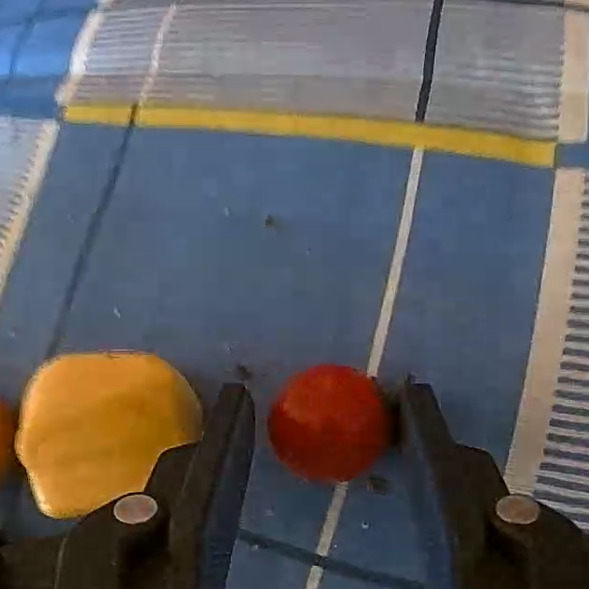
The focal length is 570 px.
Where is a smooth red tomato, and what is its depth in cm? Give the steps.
Location: (328, 418)
Edges: (286, 466), (371, 381)
Size in the image = sqrt((371 - 286)^2 + (466 - 381)^2) = 120 px
Actual size: about 2.6 cm
Depth = focal length * actual size / size in the image = 570 * 2.6 / 120 = 12.3 cm
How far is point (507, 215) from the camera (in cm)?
13.5
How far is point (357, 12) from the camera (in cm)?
16.8
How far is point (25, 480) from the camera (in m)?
0.146
